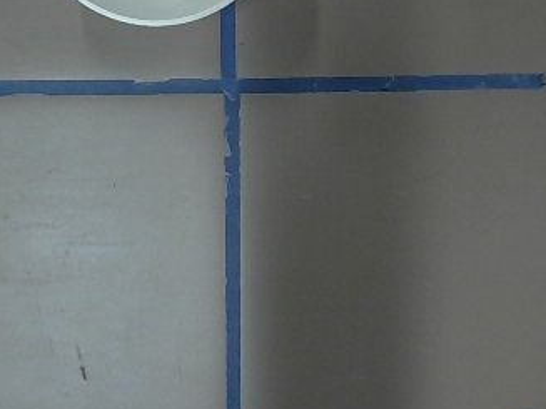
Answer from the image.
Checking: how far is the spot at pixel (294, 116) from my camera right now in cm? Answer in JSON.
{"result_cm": 51.1}

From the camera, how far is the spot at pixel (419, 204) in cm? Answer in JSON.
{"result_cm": 52.5}

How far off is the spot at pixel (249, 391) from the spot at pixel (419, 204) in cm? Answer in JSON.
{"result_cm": 17.2}

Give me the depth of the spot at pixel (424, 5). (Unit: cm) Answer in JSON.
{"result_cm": 50.4}

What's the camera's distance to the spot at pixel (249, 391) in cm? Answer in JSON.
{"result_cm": 53.9}

